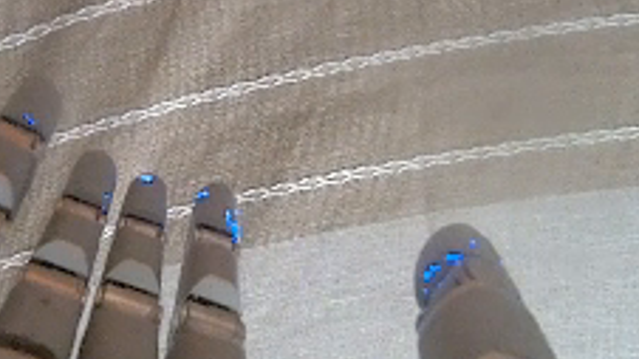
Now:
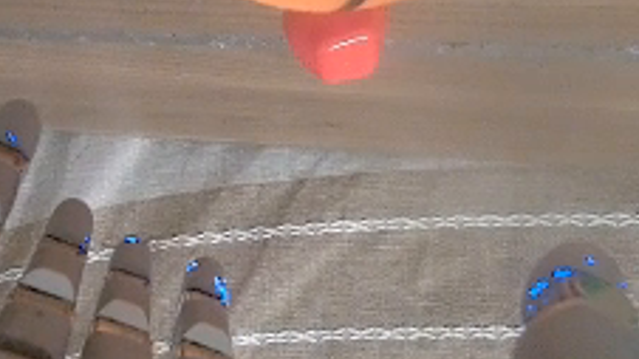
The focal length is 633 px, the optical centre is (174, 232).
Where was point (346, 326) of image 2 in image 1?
[269, 73]
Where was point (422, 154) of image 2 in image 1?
out of view
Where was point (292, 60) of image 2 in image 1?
out of view
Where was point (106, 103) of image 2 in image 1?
out of view
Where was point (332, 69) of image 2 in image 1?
out of view
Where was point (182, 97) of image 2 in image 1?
out of view
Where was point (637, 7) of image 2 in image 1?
out of view
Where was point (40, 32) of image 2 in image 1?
out of view
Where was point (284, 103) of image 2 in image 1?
out of view
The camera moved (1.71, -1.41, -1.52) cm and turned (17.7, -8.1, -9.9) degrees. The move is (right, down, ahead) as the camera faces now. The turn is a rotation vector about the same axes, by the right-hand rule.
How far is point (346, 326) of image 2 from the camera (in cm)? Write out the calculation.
In image 1: (269, 73)
Lens distortion: small, but non-square pixels can throw off triangulation
Depth ≈ 67.2 cm
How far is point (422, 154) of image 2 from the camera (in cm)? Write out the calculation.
In image 1: out of view, so can't triangulate
Depth ≈ 66.3 cm
